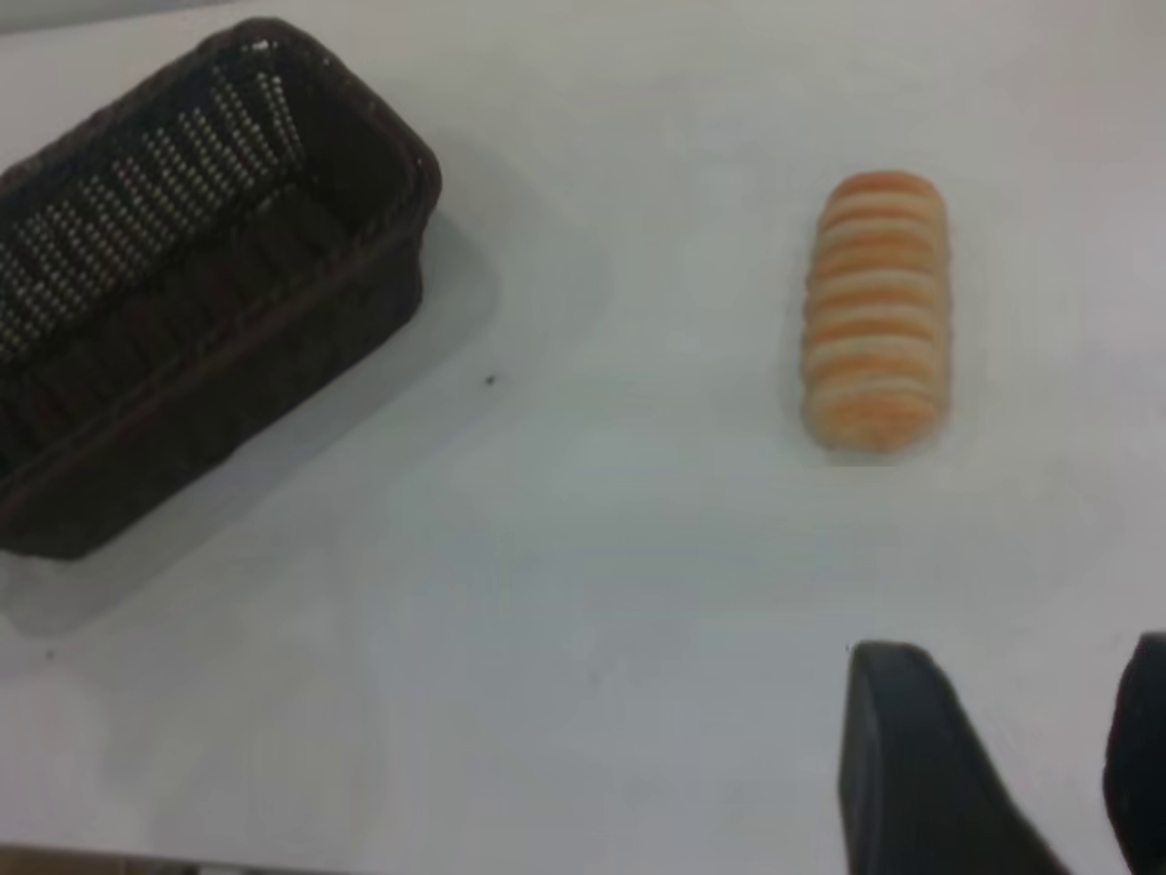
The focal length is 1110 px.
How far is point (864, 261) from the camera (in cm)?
50.0
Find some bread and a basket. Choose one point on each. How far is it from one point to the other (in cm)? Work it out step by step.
Bread: pixel (877, 341), depth ~ 47.4 cm
Basket: pixel (208, 250), depth ~ 60.0 cm
Difference across the image ~ 33.2 cm
Depth difference = 60.0 - 47.4 = 12.6 cm
Straight-line distance = sqrt(difference across the image**2 + depth difference**2) = sqrt(33.2**2 + 12.6**2) = 35.5 cm
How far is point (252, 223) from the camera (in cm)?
60.6
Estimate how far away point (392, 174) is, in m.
0.528
